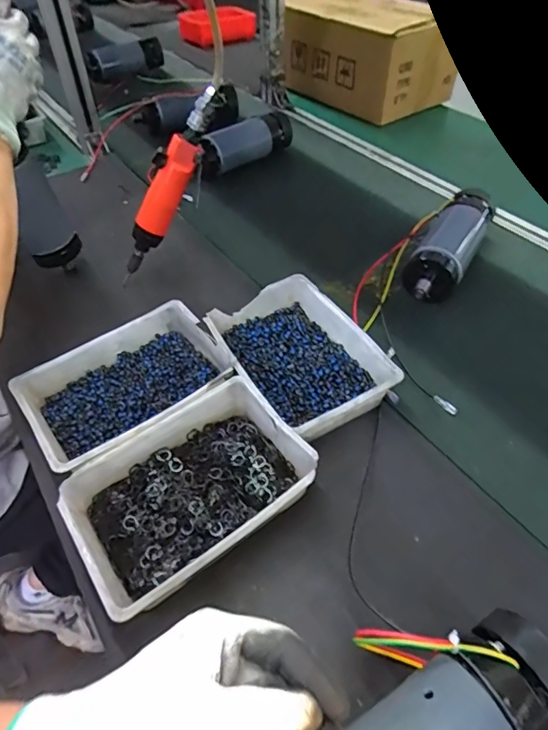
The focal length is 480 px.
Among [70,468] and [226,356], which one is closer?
[70,468]

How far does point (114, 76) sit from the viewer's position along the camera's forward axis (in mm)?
1379

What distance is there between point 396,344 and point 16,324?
1.806ft

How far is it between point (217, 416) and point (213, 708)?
28.4cm

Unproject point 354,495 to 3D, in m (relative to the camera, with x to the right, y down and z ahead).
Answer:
(0.075, 0.122, 0.452)

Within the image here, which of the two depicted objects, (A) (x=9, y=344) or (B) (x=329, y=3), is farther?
(B) (x=329, y=3)

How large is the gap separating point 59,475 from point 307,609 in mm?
241

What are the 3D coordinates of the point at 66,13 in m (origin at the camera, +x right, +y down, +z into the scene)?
(-0.347, -0.590, 0.810)

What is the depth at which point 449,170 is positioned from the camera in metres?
1.23

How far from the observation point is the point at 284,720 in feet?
0.77

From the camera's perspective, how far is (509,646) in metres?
0.32

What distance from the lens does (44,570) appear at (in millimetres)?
811

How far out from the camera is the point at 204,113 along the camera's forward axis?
1.862ft

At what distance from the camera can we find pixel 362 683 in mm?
351

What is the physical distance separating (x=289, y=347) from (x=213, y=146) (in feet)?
1.68

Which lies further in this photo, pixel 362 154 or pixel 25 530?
pixel 362 154

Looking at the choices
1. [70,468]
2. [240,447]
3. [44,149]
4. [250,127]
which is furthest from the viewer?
[44,149]

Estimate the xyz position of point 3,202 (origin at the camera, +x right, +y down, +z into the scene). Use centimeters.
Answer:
(-24.9, -14.9, 44.5)

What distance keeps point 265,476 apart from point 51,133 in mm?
941

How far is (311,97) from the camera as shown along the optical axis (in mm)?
1167

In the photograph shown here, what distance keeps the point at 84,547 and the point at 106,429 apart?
152 millimetres

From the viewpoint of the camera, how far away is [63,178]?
943mm

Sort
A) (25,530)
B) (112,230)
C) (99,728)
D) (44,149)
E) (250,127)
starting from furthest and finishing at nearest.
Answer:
1. (44,149)
2. (250,127)
3. (112,230)
4. (25,530)
5. (99,728)
